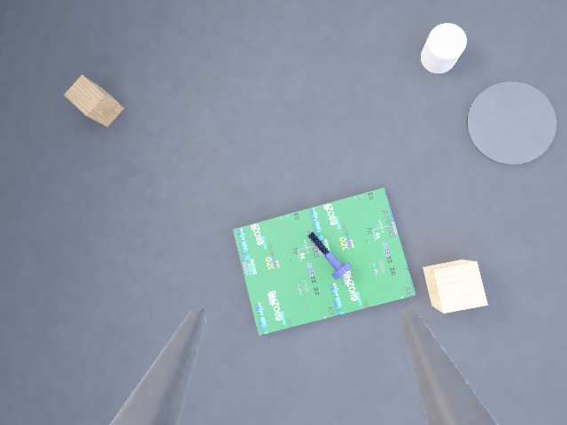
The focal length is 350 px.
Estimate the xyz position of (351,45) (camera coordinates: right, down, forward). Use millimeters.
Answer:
(87, -211, 444)

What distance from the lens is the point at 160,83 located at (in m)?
0.477

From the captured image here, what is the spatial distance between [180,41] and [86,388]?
0.456 meters

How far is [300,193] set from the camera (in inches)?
17.16

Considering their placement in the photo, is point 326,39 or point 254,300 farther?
point 326,39

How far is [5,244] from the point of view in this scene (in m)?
0.487

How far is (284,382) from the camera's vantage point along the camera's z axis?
0.418 metres

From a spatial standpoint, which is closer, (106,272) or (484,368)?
(484,368)

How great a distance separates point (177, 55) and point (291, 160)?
0.209 meters

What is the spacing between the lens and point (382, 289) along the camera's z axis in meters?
0.400

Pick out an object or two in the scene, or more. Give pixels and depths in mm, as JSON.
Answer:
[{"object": "block", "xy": [454, 286], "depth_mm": 357}, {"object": "coaster", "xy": [511, 123], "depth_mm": 402}, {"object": "book", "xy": [304, 272], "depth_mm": 415}, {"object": "bolt", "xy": [330, 258], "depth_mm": 395}, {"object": "cylinder", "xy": [443, 48], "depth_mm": 392}]

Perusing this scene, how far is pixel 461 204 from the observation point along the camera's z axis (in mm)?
406

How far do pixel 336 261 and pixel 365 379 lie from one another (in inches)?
5.63

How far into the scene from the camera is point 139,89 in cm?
48.0

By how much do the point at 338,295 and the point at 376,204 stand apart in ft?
0.377

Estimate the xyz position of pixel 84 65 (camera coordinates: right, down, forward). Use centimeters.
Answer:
(-26.5, -19.8, 49.5)

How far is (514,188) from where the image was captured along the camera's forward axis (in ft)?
1.309
